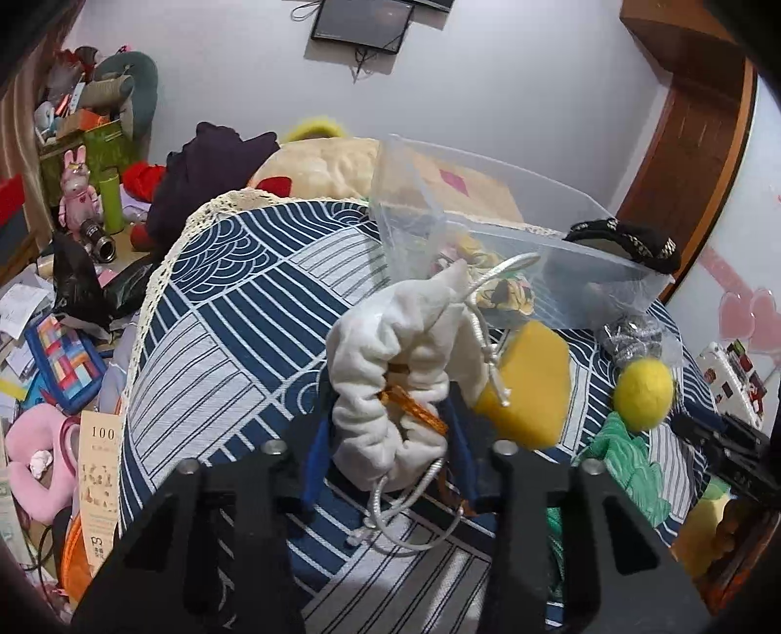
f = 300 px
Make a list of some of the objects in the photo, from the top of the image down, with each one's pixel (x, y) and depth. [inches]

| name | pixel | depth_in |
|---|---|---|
| dark purple cloth | [216, 162] | 19.2 |
| clear plastic bin | [426, 198] | 5.0 |
| clear plastic bag | [627, 339] | 6.9 |
| yellow sponge | [534, 366] | 5.1 |

